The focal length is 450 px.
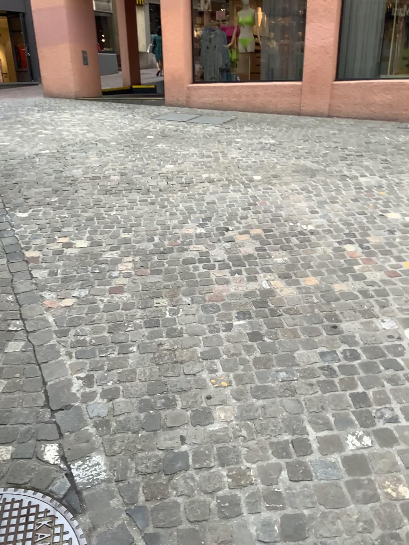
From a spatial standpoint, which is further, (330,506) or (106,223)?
(106,223)

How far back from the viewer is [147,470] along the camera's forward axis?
172 cm

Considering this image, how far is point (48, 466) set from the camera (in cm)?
174

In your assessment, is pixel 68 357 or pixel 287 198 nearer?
pixel 68 357

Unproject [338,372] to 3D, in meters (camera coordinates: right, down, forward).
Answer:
(0.64, 0.50, 2.14)

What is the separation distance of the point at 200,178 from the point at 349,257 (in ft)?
7.30

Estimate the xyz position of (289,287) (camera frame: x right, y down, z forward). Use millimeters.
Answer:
(543, 132, 2854)

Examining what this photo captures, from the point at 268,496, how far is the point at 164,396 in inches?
25.6

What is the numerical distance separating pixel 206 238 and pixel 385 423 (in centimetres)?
205

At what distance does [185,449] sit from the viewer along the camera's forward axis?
1.79 m

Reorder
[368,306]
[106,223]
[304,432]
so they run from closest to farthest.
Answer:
1. [304,432]
2. [368,306]
3. [106,223]

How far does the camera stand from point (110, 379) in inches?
85.4

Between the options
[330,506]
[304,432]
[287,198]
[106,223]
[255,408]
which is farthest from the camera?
[287,198]

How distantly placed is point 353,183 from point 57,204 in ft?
9.72

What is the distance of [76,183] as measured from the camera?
4.90 meters

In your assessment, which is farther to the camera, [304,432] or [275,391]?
[275,391]

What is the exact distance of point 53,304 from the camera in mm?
2770

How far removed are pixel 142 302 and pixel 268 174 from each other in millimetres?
2758

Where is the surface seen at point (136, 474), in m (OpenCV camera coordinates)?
(-0.25, 0.78, 1.70)

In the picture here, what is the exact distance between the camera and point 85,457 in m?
1.77

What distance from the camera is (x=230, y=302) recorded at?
2729 mm

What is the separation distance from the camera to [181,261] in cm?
323

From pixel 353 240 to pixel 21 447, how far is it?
2.65 m
